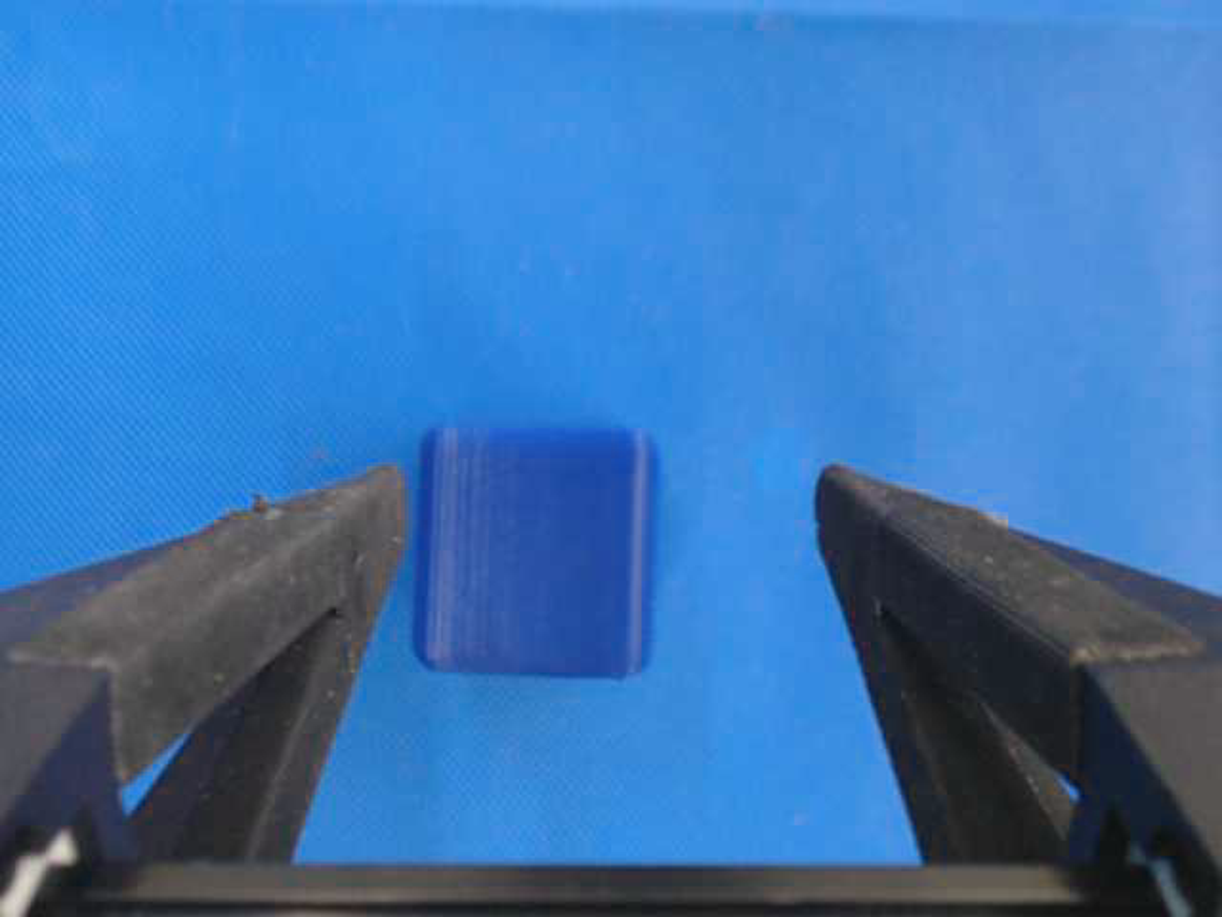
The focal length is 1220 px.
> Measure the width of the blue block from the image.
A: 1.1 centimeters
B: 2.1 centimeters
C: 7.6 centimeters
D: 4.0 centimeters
D
